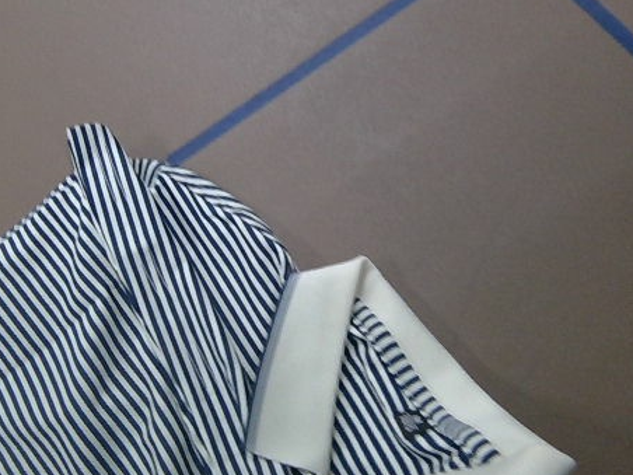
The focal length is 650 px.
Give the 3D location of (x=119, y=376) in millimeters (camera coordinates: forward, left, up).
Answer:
(341, 105, -74)

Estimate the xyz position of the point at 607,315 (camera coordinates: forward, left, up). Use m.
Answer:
(0.333, -0.147, -0.040)

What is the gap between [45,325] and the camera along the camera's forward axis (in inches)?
14.27

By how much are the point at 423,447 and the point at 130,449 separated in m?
0.15

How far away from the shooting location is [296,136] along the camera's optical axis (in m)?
0.39

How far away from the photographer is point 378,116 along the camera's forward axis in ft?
1.27

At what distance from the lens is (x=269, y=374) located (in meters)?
0.32

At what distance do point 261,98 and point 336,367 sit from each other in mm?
178

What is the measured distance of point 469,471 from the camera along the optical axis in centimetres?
28.5

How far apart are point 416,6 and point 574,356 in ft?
0.75

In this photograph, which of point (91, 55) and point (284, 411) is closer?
point (284, 411)

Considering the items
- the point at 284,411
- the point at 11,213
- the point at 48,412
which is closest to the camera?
the point at 284,411

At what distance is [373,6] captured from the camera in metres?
0.41

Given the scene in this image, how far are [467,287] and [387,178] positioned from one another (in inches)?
3.03

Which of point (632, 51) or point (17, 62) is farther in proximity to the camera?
point (17, 62)

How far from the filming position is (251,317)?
0.34 metres

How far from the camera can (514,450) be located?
286 millimetres

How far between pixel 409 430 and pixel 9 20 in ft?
1.28

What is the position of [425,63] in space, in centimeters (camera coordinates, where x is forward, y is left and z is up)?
(39.4, -6.5, 10.4)

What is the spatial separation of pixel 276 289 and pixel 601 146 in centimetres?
19.4

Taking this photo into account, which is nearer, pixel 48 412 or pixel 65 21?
pixel 48 412

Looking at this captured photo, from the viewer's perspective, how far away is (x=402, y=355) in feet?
1.04

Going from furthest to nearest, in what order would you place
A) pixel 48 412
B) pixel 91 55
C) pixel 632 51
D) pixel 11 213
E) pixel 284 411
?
1. pixel 91 55
2. pixel 11 213
3. pixel 632 51
4. pixel 48 412
5. pixel 284 411
